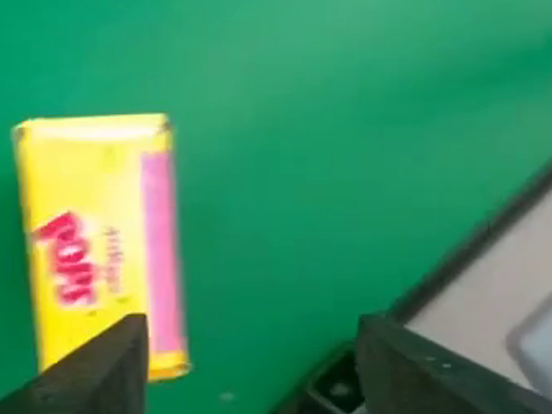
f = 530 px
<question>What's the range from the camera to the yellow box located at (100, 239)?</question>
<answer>I'd say 13.2 cm.</answer>
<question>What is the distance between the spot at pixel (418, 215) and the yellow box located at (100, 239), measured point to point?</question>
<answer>25.7 cm</answer>
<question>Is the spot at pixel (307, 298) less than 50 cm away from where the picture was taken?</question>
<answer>Yes</answer>
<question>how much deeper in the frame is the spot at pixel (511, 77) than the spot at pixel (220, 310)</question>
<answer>By about 10.0 cm.</answer>
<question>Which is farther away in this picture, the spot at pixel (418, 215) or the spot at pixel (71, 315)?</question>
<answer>the spot at pixel (418, 215)</answer>
